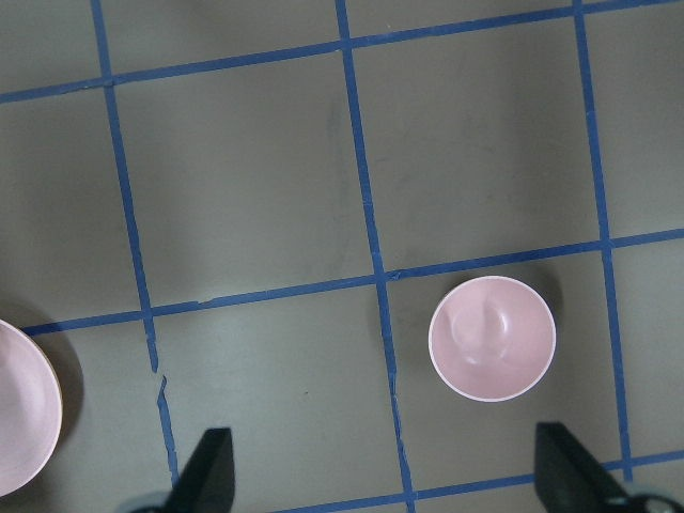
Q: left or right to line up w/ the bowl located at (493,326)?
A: right
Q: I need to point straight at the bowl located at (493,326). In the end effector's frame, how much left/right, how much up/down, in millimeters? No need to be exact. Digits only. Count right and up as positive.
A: (139, -50)
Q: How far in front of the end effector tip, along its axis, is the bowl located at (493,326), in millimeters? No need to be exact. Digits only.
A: 352
